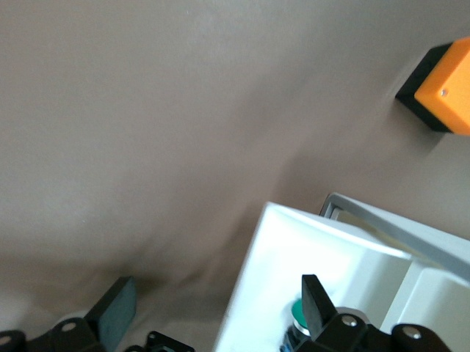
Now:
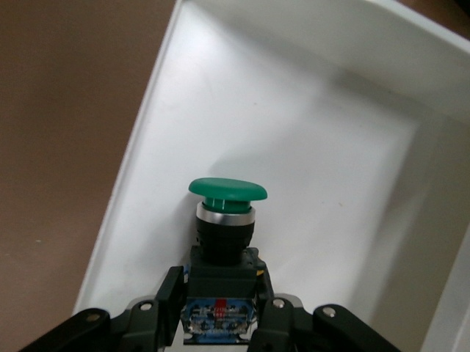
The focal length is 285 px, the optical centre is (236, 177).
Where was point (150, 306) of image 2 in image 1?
on the gripper
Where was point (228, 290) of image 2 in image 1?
out of view
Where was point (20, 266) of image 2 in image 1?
hidden
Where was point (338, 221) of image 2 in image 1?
hidden
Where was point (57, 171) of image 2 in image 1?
[129, 257]
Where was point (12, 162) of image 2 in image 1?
[101, 253]
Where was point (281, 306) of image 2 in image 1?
on the gripper
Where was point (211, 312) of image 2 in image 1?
out of view
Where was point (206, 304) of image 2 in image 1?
out of view
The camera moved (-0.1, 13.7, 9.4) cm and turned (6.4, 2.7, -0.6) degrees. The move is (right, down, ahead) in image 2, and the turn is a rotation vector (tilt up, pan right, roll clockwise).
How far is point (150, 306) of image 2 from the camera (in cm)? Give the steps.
In image 1: it moves with the camera, so can't triangulate
Estimated depth ≈ 11.6 cm
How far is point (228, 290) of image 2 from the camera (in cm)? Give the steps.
In image 1: out of view, so can't triangulate
Estimated depth ≈ 12.7 cm
